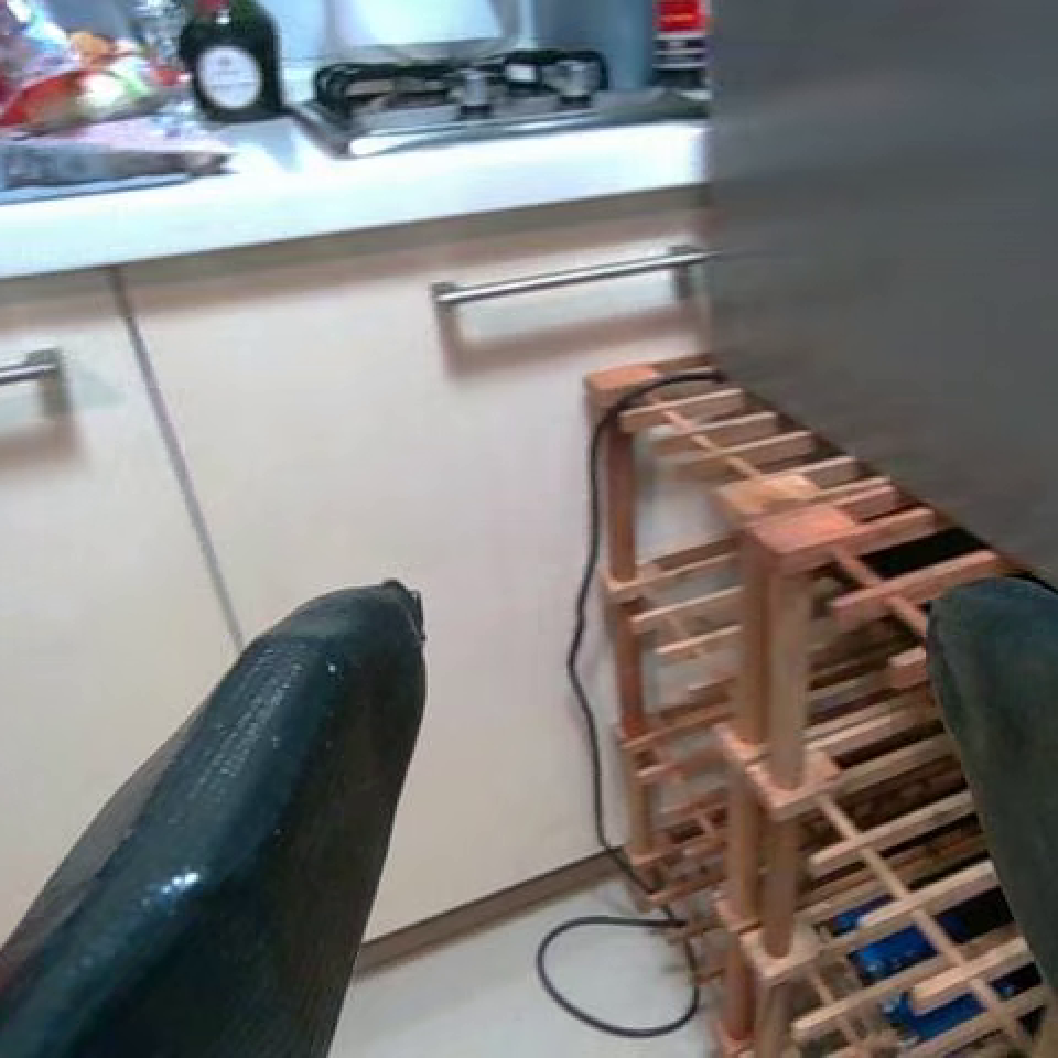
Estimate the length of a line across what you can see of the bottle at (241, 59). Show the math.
Actual size ≈ 9.0 cm
Edges: (184, 63), (279, 57)
Apparent size = √((279 - 184)² + (63 - 57)²) = 95 px
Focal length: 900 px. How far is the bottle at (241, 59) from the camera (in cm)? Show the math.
Distance from the camera = focal length × actual size / apparent size = 900 × 9.0 / 95 = 85.3 cm
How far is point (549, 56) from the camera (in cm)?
81.3
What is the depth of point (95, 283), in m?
0.527
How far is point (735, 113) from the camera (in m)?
0.553
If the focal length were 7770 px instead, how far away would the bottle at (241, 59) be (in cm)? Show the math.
Distance from the camera = focal length × actual size / apparent size = 7770 × 9.0 / 95 = 736.1 cm
